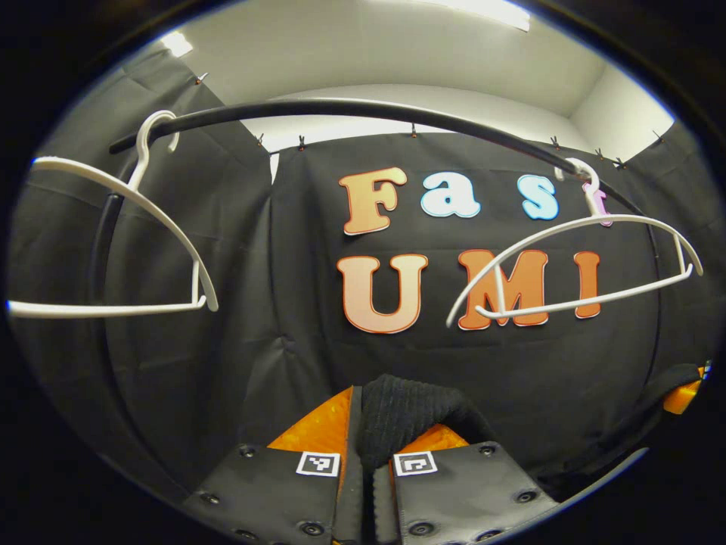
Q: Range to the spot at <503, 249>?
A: The depth is 779 millimeters.
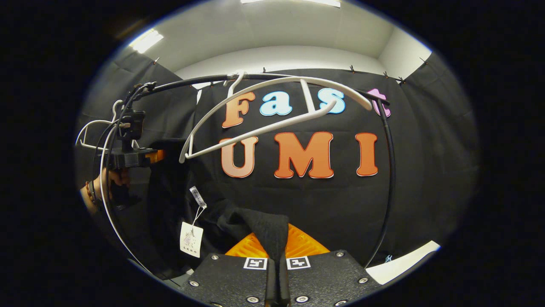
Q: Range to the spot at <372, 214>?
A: The depth is 672 millimeters.
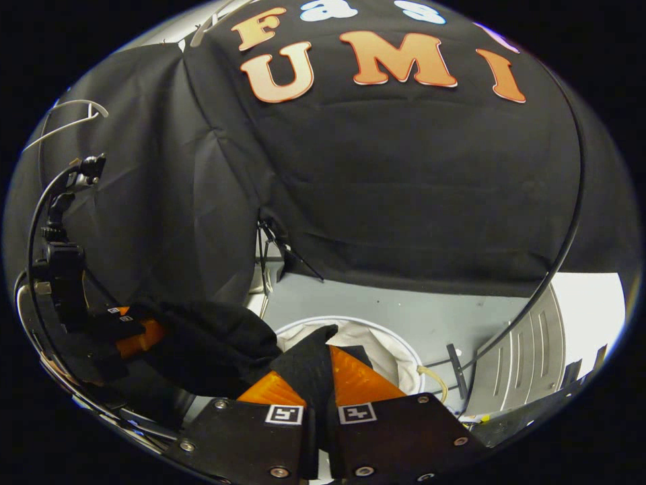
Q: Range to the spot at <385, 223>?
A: The depth is 890 millimeters.
